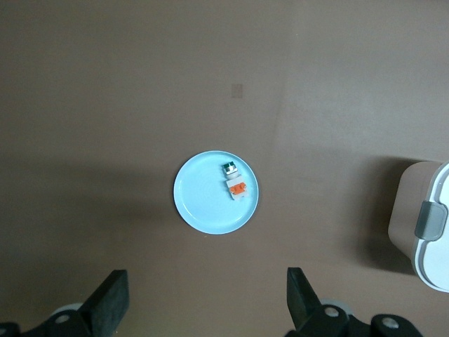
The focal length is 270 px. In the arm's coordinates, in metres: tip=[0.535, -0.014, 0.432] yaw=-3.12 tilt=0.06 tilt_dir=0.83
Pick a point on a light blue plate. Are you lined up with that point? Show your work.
Light blue plate: pixel (205, 203)
Where the gripper would land: (231, 175)
Offset right in the image ~ -0.060 m
Offset up in the image ~ -0.066 m
Image right, in the arm's axes = (cos(yaw), sin(yaw)) = (cos(-3.12), sin(-3.12)) = (-1.000, -0.022)
Image up, in the arm's axes = (-sin(yaw), cos(yaw)) = (0.022, -1.000)
Move = offset right * image right + offset up * image up = -0.060 * (-1.000, -0.022) + (-0.066) * (0.022, -1.000) = (0.059, 0.067) m
New position = tip + move = (0.535, -0.014) + (0.059, 0.067) = (0.594, 0.053) m
Length of the move = sqrt(0.059**2 + 0.067**2) = 0.089 m
Lined up (within 0.02 m)? 0.089 >= 0.02, so no
